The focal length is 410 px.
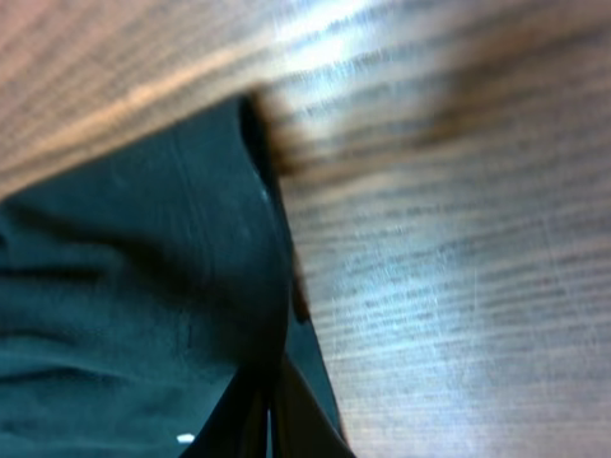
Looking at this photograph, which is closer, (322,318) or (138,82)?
(138,82)

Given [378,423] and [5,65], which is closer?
[5,65]

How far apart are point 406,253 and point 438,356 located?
0.040 meters

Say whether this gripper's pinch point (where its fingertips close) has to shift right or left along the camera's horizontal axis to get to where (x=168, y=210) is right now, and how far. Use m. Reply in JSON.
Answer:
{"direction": "left", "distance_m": 0.037}

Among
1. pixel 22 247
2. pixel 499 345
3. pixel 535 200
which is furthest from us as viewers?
pixel 22 247

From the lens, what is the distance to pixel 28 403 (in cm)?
21.0

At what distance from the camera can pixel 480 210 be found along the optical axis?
4.47 inches

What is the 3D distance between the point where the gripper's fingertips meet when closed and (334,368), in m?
0.064

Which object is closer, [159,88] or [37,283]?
[159,88]

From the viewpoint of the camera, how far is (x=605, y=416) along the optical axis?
134 millimetres

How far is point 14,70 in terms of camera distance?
0.420ft

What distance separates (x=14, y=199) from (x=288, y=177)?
0.115 m

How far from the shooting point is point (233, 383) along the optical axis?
75 mm

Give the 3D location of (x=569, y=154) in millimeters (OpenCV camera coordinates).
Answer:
(62, -18, 102)

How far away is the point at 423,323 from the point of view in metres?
0.135

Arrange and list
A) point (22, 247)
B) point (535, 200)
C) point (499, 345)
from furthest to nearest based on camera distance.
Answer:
point (22, 247), point (499, 345), point (535, 200)

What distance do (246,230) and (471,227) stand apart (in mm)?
66

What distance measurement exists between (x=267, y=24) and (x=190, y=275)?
0.284 ft

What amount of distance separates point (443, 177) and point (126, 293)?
0.120m

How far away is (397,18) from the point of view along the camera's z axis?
9.7 cm

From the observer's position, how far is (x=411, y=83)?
0.103 meters

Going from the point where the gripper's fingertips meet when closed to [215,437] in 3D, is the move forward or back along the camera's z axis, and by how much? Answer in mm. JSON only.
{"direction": "back", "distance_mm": 37}

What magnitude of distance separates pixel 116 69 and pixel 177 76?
0.021 m

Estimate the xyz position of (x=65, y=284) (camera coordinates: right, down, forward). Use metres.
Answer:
(-0.099, 0.023, 0.162)

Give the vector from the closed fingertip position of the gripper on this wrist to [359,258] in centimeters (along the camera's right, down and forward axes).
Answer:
(2.5, -2.5, 3.5)

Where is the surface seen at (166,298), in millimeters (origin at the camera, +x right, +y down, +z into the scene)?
(-53, 26, 152)

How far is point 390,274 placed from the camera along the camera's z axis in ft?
0.423
